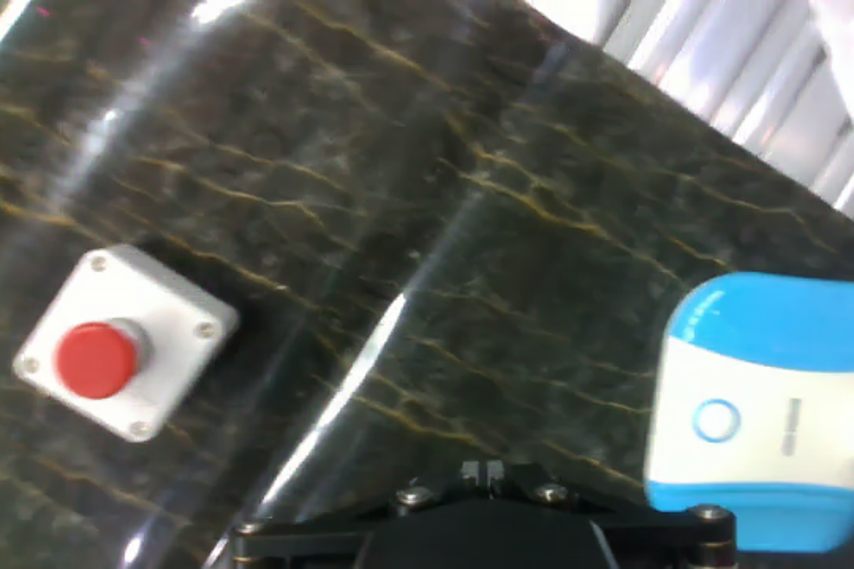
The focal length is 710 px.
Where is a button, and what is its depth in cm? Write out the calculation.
Position in the image: (717, 419)
Edge pixels: (693, 420), (739, 420)
Apparent size = 739 − 693 = 46 px
True size ≈ 2.7 cm
Distance = focal length × true size / apparent size = 710 × 2.7 / 46 = 41.7 cm
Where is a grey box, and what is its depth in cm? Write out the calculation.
Position in the image: (102, 362)
Edge pixels: (78, 411), (172, 272)
Apparent size = √((172 − 78)² + (411 − 272)²) = 168 px
True size ≈ 7.9 cm
Distance = focal length × true size / apparent size = 710 × 7.9 / 168 = 33.4 cm
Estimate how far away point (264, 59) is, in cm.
39.4
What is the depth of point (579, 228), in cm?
42.7
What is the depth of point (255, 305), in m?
0.410
